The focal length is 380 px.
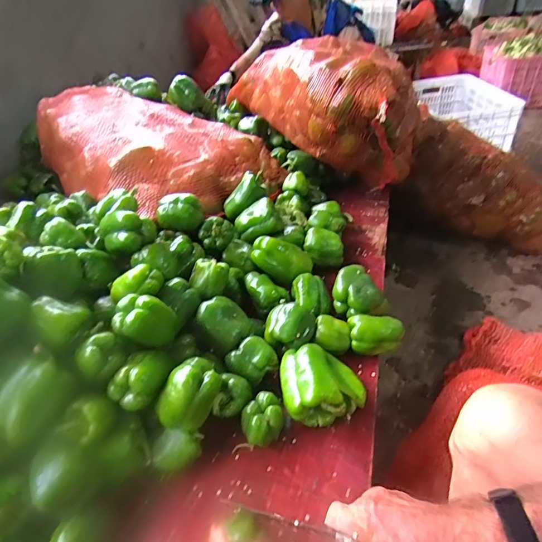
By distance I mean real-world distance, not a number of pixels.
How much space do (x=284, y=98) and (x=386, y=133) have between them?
263mm

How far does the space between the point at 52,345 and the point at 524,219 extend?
4.360 feet

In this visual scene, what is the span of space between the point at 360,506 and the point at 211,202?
2.173ft

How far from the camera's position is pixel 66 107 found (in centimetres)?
101.2

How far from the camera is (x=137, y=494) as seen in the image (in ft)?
1.655

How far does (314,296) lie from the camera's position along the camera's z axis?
0.718m

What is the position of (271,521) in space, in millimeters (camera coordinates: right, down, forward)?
(0, 316, 486)

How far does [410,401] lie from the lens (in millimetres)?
873

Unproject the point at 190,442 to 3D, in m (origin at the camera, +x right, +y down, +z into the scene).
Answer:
(-0.109, 0.234, 0.524)

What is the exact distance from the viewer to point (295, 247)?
0.771 meters

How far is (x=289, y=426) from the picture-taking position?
56.8 cm

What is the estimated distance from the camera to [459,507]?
344 mm

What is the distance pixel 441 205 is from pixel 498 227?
187mm

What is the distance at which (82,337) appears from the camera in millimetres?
519

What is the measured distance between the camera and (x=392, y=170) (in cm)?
105.8

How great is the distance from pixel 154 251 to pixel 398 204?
95.7cm

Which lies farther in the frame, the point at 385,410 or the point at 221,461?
the point at 385,410

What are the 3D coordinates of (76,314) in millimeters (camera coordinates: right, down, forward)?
(-261, 59, 517)

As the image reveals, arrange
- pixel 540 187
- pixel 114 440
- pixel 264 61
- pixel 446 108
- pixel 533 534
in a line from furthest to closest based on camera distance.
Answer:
pixel 446 108
pixel 540 187
pixel 264 61
pixel 114 440
pixel 533 534

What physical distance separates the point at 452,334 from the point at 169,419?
0.795 metres

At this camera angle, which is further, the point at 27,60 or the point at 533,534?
the point at 27,60

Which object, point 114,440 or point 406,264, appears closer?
point 114,440

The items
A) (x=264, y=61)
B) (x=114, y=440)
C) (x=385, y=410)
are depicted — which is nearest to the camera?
(x=114, y=440)
